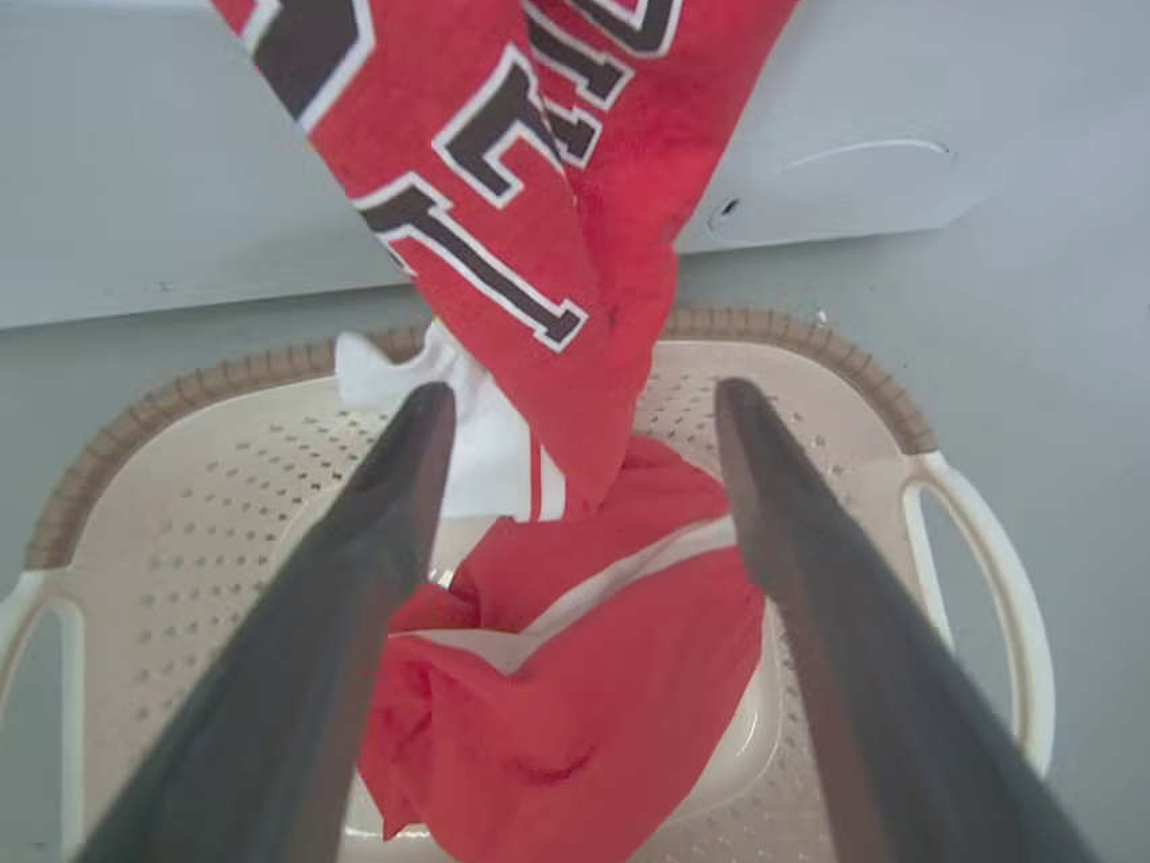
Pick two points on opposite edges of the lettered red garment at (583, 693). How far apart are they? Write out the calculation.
True span: about 14.0 cm
Edge pixels: (464, 564), (681, 798)
Span in the image = sqrt((681 - 464)^2 + (798 - 564)^2) = 319 px
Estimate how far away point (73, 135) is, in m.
0.20
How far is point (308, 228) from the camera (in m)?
0.28
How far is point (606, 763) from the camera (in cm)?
25.3
